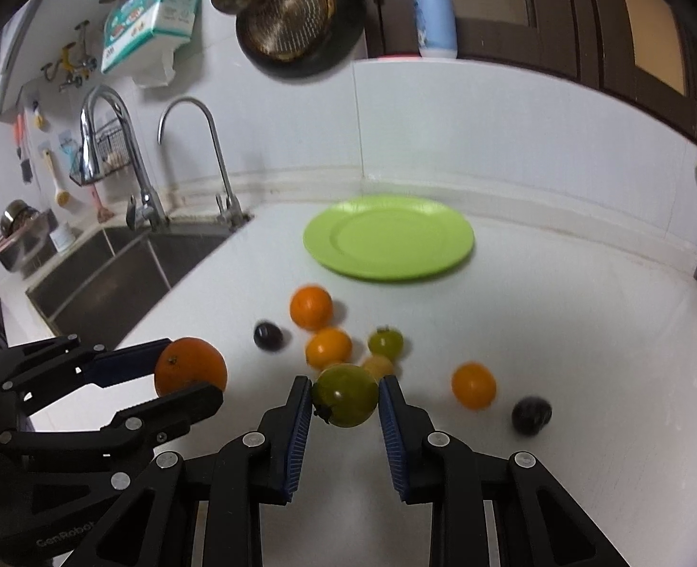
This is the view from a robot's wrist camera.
Question: Distance of the spot at pixel x=524, y=321 from the lens?
1. 25.0 cm
2. 13.3 cm
3. 47.0 cm
Answer: 1

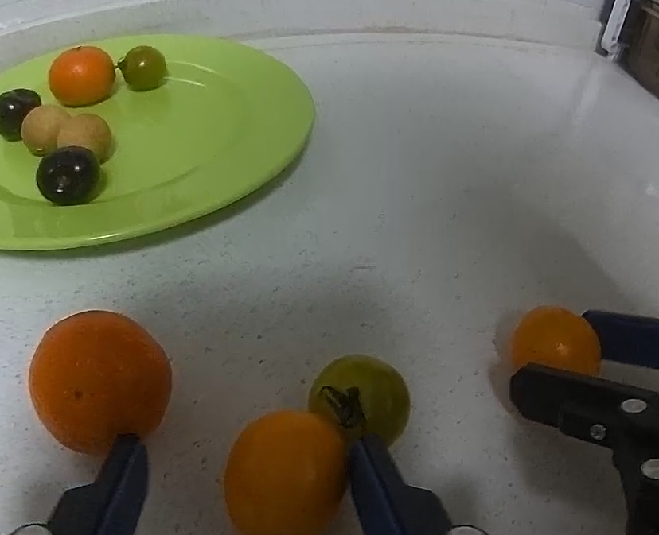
Question: Distance of the spot at pixel x=44, y=292 from the lens?
1. 9.1 cm
2. 16.4 cm
Answer: 2

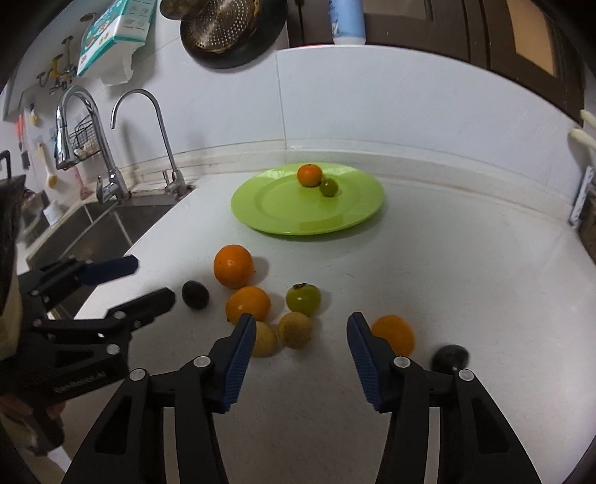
Question: Distance of the spot at pixel x=295, y=108 from the lens?
1. 35.8 cm
2. 58.5 cm
Answer: 1

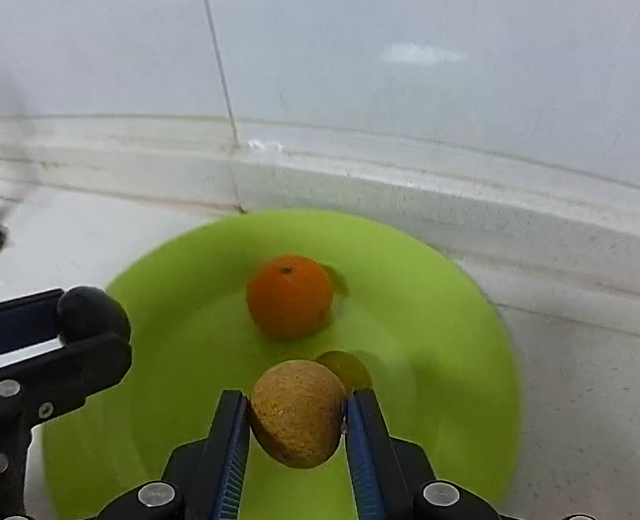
Question: Distance of the spot at pixel x=158, y=187 from the lens?
1. 59.3 cm
2. 32.1 cm
Answer: 2

